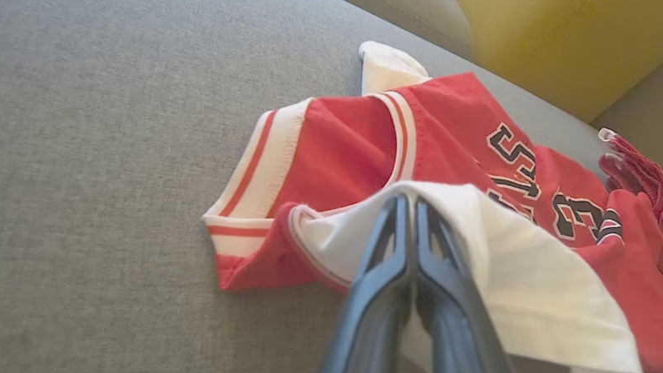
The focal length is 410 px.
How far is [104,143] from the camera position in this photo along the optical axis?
18.4 cm

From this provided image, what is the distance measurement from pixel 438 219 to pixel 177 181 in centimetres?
13.2

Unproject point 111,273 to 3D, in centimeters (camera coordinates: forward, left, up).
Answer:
(15.7, 7.5, -3.0)

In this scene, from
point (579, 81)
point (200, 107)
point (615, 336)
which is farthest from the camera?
point (579, 81)

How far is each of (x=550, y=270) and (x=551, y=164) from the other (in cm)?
21.0

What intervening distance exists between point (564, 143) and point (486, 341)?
1.526 feet

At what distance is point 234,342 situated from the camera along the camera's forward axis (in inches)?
6.37

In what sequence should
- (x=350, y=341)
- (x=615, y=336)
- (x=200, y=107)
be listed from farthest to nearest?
(x=200, y=107) > (x=615, y=336) > (x=350, y=341)

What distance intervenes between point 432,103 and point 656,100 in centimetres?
76.6

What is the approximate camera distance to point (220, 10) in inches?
11.01

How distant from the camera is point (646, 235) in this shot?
0.970 ft

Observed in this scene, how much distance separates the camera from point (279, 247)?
16.2cm

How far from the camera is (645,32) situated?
2.095ft

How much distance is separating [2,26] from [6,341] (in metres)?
0.139

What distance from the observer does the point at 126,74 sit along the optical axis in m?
0.211

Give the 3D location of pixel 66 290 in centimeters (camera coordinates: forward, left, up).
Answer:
(14.9, 8.5, -3.4)

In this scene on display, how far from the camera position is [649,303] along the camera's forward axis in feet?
0.853

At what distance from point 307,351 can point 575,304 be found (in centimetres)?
10.5

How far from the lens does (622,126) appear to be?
0.761 meters

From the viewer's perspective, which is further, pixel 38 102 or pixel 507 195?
pixel 507 195

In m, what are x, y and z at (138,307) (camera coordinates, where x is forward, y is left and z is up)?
(0.155, 0.065, -0.042)

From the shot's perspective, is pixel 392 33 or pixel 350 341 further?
pixel 392 33

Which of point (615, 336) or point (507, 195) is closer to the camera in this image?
point (615, 336)
